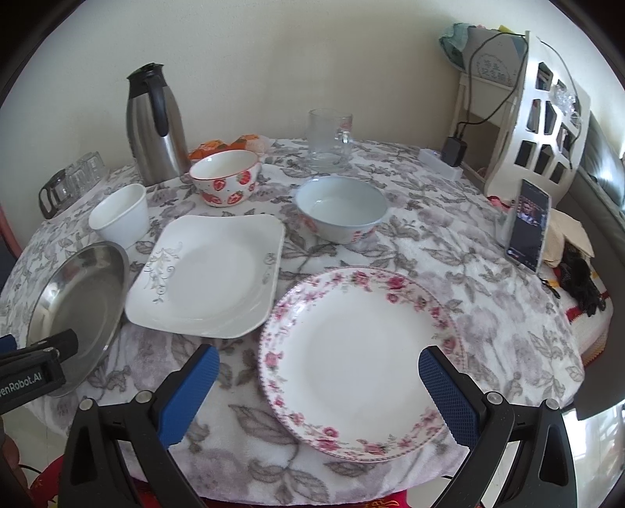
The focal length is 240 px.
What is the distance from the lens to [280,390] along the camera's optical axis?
0.170 meters

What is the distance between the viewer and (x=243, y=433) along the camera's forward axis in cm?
15.5

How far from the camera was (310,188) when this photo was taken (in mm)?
298

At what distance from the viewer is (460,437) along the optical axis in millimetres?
59

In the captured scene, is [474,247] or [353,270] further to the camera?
[474,247]

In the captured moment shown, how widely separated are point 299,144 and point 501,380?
1.969 feet

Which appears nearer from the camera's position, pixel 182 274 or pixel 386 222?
pixel 182 274

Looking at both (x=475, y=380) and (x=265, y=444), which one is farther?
(x=475, y=380)

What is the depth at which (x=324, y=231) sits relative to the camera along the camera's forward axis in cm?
25.3

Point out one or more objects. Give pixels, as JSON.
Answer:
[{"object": "steel pan", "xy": [78, 308]}, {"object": "phone", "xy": [527, 224]}]

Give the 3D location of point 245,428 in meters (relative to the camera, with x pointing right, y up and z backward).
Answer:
(-0.057, -0.122, -0.158)

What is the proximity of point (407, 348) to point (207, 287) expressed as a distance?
0.215 meters

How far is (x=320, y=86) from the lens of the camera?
1.577 feet

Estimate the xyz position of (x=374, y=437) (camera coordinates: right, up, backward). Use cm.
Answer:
(4.5, -12.6, -15.3)

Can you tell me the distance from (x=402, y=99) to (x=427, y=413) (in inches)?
28.33

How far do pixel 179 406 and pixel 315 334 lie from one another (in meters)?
0.160

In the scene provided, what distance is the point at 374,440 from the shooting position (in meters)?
0.150

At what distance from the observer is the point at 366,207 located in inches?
11.81
